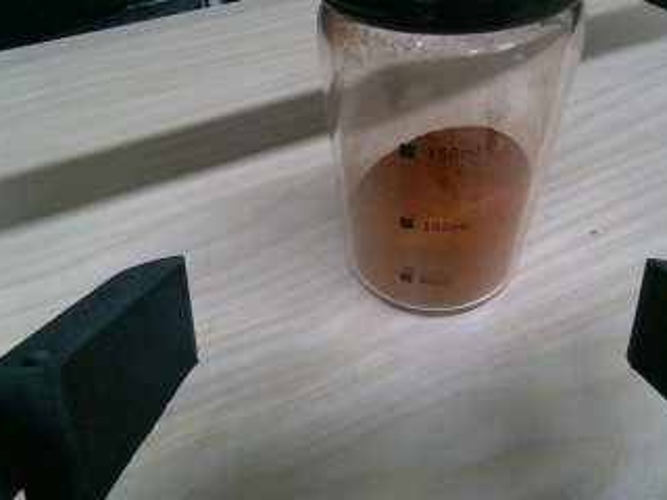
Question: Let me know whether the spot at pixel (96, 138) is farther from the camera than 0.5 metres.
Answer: no

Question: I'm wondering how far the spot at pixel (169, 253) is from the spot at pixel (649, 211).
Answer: 0.213 metres

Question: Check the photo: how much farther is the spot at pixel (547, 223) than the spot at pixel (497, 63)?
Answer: 0.082 metres

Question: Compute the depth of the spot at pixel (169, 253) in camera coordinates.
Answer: 0.201 metres

